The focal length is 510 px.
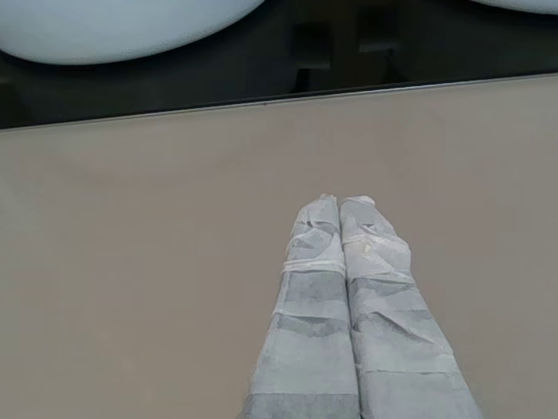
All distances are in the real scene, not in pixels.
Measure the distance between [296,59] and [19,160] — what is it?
23.4 centimetres

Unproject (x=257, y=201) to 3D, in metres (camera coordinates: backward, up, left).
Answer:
(-0.333, 0.005, 0.013)

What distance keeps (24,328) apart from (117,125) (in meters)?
0.18

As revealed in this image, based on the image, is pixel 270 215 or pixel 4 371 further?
pixel 270 215

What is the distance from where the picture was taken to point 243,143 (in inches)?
14.77

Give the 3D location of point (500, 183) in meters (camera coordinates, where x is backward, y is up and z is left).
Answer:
(-0.318, 0.016, -0.140)

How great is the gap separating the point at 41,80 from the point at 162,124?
0.477 feet

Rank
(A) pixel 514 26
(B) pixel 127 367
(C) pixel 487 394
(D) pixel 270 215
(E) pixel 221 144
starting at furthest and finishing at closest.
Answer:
(A) pixel 514 26
(E) pixel 221 144
(D) pixel 270 215
(B) pixel 127 367
(C) pixel 487 394

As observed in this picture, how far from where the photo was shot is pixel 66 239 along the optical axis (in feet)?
1.09

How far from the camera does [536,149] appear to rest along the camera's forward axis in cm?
33.4

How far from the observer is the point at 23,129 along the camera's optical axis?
0.42 m

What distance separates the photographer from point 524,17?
44.0cm

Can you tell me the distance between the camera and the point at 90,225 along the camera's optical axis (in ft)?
1.11

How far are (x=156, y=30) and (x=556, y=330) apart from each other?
1.251ft

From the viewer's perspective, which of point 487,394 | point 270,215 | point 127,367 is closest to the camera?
point 487,394

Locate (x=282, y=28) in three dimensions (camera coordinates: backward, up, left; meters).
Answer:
(-0.478, 0.165, -0.004)

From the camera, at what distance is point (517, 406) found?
0.22 meters

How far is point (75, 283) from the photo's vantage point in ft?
1.00

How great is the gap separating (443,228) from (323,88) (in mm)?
164

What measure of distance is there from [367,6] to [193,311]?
346mm

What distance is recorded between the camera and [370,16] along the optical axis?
1.552 feet

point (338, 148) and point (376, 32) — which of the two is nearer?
point (338, 148)

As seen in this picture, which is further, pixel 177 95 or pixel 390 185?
pixel 177 95
